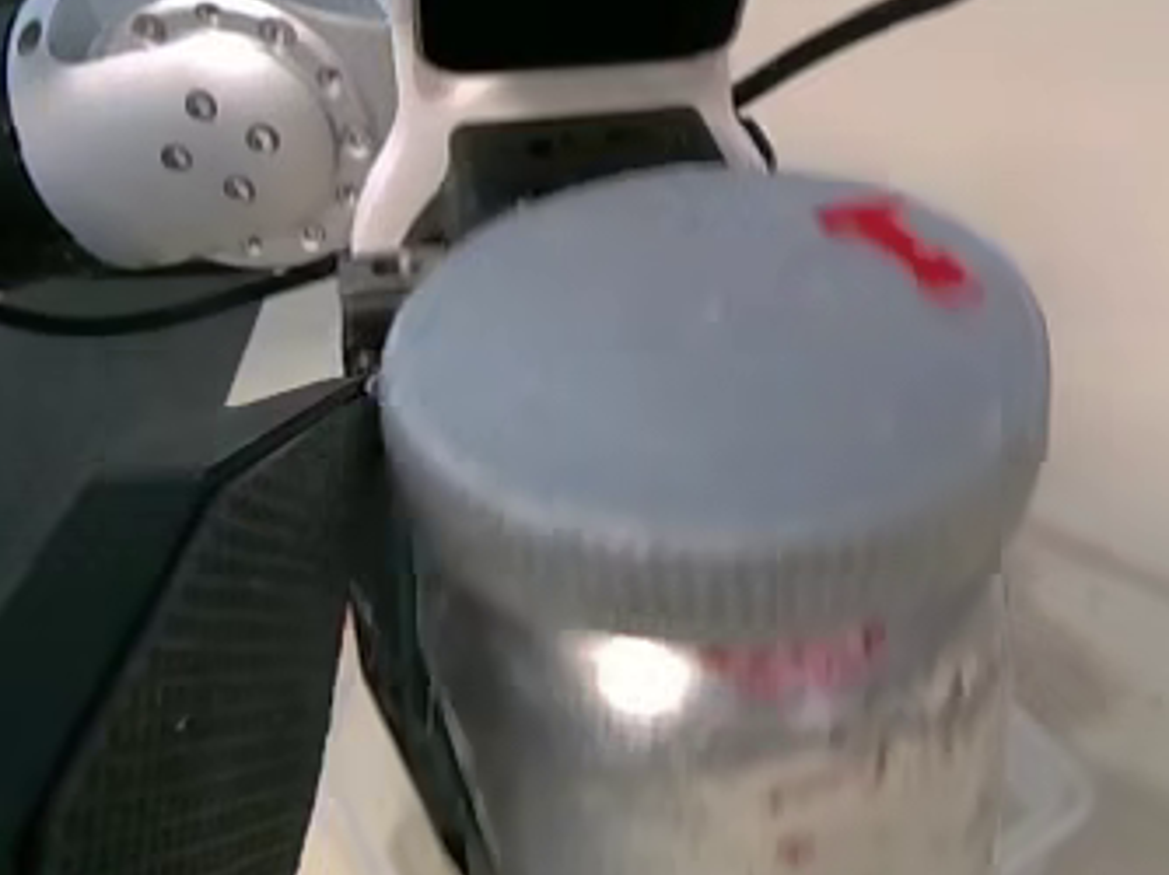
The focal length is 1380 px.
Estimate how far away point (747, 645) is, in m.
0.09
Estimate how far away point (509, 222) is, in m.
0.11
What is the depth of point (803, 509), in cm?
8.3
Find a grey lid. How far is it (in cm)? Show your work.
Position in the image: (694, 400)
Edge pixels: (383, 404), (1048, 404)
Apparent size = 1048 − 383 = 665 px
Actual size ≈ 4.5 cm
Distance from the camera = focal length × actual size ÷ apparent size = 1380 × 4.5 ÷ 665 = 9.3 cm
